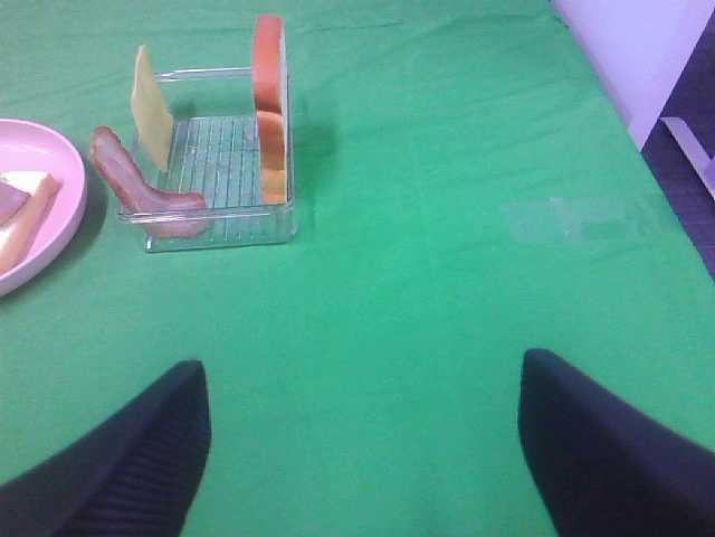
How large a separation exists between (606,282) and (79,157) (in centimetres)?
44.5

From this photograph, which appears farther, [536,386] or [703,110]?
[703,110]

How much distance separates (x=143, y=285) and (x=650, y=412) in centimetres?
37.3

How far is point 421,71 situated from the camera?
0.624 m

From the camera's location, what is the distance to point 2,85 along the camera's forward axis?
1.963ft

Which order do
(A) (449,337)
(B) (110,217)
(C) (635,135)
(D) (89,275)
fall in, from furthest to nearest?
1. (C) (635,135)
2. (B) (110,217)
3. (D) (89,275)
4. (A) (449,337)

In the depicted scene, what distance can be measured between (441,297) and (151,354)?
21.6 cm

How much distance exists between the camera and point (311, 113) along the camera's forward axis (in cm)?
57.3

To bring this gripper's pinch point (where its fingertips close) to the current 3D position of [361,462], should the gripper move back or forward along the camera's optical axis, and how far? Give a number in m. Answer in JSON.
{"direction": "forward", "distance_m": 0.229}

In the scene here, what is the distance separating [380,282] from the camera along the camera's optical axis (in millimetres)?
438

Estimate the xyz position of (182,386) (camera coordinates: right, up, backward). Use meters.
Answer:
(-0.032, -0.025, -0.102)

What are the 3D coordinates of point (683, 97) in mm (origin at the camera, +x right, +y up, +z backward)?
(843, 390, -1463)

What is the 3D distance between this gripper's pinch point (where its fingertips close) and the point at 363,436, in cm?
25.6

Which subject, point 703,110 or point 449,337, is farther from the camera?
point 703,110

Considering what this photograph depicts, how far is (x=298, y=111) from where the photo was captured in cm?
57.6

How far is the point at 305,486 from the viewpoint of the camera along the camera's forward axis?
0.341 m

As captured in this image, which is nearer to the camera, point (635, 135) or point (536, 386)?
point (536, 386)

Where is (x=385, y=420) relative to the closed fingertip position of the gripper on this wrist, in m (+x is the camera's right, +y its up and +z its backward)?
(0.018, -0.081, -0.247)

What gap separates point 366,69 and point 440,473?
0.440m

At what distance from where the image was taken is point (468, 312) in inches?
16.56

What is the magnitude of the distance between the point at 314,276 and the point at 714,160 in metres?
1.206

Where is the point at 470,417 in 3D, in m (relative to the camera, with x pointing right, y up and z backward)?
(0.074, -0.111, -0.368)

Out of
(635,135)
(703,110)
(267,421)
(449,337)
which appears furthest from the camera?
(703,110)

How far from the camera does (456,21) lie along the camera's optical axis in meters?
0.691

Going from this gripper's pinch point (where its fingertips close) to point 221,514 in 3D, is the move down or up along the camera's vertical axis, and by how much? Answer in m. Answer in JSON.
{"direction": "down", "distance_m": 0.124}

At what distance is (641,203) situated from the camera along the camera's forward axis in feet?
1.622

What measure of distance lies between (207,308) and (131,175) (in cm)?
12.5
